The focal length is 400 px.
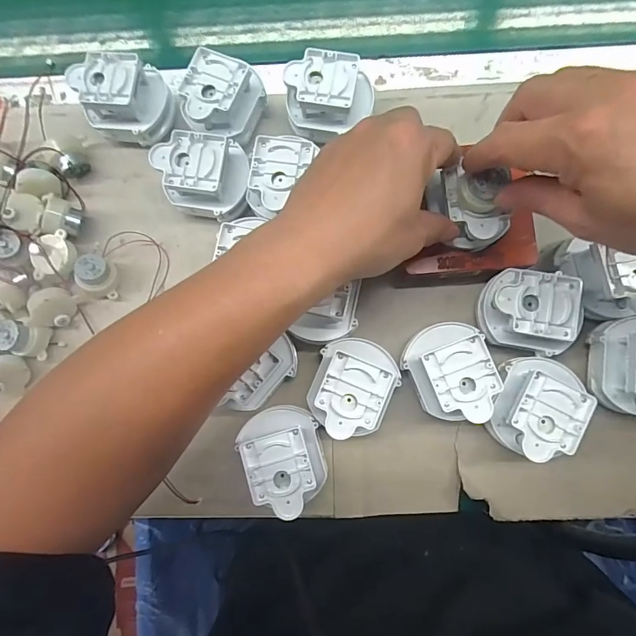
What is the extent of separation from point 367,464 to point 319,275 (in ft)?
0.609

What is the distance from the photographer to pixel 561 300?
0.276 meters

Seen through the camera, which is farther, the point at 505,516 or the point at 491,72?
the point at 491,72

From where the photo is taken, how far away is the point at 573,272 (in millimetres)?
301

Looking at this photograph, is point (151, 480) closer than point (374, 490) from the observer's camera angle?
Yes

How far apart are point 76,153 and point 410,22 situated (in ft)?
1.051

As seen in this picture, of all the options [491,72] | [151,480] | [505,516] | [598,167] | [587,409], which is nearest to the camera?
[598,167]

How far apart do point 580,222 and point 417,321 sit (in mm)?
150

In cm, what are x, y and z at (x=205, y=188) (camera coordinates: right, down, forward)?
(-8.4, -9.7, 29.9)

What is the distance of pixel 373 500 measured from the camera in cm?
31.5

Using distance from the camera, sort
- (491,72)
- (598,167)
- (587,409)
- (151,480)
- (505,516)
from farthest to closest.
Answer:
(491,72) > (505,516) > (587,409) > (151,480) > (598,167)

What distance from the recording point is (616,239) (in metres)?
0.195

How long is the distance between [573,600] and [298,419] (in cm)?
19.4

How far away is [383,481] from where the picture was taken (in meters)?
0.317

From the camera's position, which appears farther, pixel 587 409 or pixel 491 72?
pixel 491 72

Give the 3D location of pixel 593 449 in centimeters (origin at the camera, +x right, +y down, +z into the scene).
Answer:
(21.2, 10.1, 30.7)

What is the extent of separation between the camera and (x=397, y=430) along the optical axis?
12.62 inches

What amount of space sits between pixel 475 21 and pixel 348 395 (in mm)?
350

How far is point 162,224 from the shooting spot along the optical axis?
0.349 metres

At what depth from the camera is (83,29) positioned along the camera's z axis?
1.232 feet

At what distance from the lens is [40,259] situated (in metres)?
0.321

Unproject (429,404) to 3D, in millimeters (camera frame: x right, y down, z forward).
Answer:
(81, 63, 292)

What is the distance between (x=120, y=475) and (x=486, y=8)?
46.2cm
